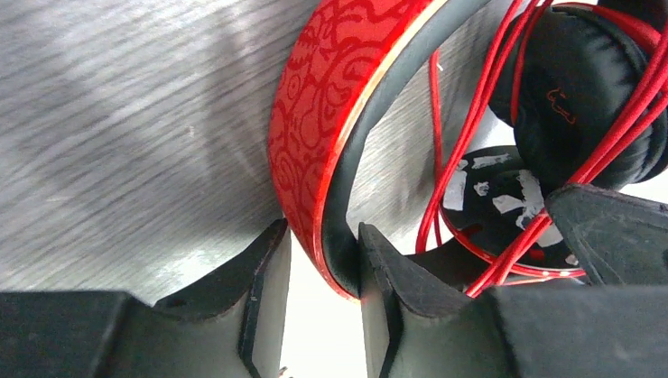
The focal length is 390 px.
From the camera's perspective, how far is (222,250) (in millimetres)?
135

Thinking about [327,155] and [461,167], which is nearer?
[327,155]

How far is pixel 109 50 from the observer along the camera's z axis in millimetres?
83

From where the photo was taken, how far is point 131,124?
94 millimetres

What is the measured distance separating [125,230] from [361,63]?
78 millimetres

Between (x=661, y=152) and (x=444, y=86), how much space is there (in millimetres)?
84

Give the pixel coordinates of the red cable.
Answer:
[633, 115]

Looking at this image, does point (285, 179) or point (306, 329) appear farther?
point (306, 329)

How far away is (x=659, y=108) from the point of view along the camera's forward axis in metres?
0.129

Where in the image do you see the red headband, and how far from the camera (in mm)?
[325, 97], 91 mm

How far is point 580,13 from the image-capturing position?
145mm

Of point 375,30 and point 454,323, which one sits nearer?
point 454,323

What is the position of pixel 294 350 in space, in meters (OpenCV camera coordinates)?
(-0.021, 0.085, 0.205)

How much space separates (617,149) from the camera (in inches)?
5.44

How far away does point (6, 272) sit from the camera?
3.60 inches

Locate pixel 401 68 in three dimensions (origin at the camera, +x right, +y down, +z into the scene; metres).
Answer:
(0.015, -0.026, 0.085)

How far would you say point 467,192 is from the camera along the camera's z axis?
19.3 cm

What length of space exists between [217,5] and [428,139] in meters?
0.123

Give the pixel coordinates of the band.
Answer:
(323, 243)

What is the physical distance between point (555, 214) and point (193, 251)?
124mm
